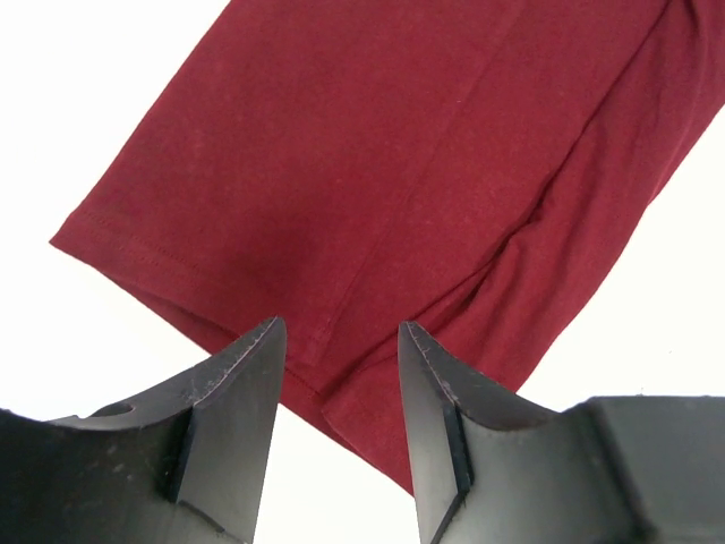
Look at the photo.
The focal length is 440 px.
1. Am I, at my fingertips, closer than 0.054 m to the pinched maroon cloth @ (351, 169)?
no
